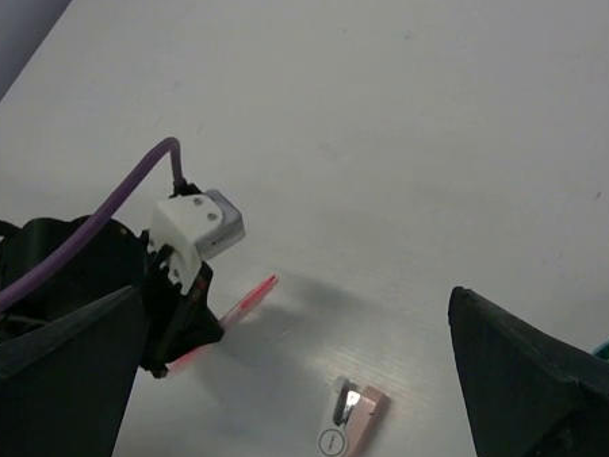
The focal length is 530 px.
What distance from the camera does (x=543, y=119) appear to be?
1.661 feet

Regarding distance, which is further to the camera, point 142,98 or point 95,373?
point 142,98

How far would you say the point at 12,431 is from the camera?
8.6 centimetres

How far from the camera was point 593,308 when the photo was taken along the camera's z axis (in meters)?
0.421

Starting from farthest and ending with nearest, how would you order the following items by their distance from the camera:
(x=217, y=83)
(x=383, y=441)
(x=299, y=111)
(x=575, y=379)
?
(x=217, y=83), (x=299, y=111), (x=383, y=441), (x=575, y=379)

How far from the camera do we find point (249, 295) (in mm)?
526

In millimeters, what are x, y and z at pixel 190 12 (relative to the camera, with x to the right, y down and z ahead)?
(-160, -303, 747)

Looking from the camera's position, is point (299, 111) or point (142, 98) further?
point (142, 98)

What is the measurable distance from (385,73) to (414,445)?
387mm

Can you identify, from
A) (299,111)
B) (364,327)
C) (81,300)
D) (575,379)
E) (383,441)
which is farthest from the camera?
(299,111)

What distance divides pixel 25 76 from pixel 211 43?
31.8 cm

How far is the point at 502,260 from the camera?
46.1 cm

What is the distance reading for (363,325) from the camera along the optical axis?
0.476 m

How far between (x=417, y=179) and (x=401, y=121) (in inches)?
2.91

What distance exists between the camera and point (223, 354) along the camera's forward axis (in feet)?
1.666

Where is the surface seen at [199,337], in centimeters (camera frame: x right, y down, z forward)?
(-9.3, 9.7, 47.5)

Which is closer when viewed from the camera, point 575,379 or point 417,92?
point 575,379

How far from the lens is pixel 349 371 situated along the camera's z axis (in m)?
0.463

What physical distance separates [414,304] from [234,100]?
1.107 ft

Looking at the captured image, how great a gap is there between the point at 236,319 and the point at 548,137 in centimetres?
34.6

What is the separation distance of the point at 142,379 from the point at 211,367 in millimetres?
75

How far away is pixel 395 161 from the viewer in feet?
1.766

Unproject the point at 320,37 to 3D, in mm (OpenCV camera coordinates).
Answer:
(19, -233, 647)
